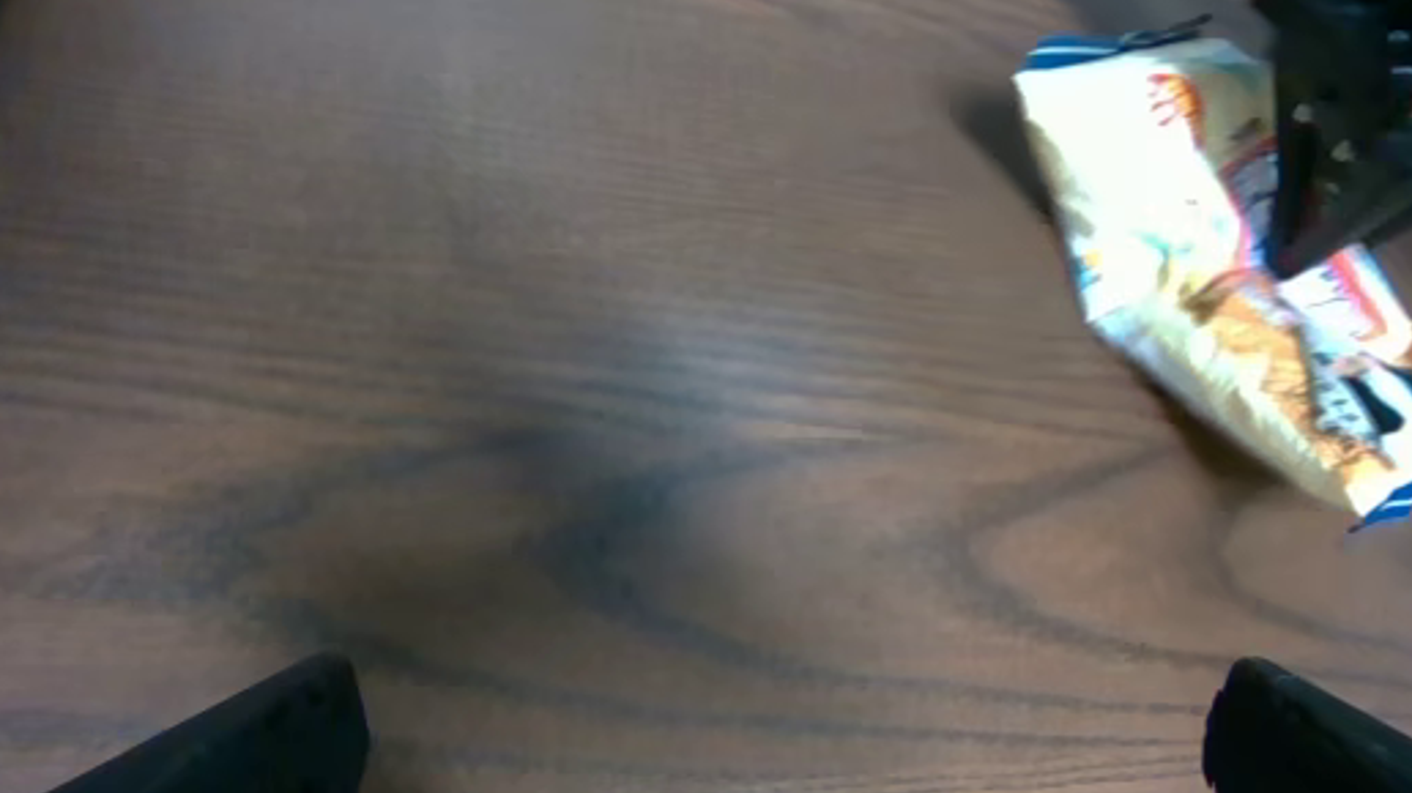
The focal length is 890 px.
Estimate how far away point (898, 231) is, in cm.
32.1
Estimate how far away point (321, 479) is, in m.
0.23
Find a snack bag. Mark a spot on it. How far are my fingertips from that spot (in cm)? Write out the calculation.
Where the fingertips would meet: at (772, 706), depth: about 9.5 cm
Snack bag: at (1301, 362), depth: about 29.1 cm
Ahead = object depth - fingertip depth = 29.1 - 9.5 = 19.6 cm
Right of the fingertips: about 17.2 cm
Down from the fingertips: about -4.3 cm
Straight-line distance = sqrt(ahead^2 + right^2 + down^2) = sqrt(19.6^2 + 17.2^2 + (-4.3)^2) = 26.4 cm
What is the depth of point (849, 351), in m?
0.29
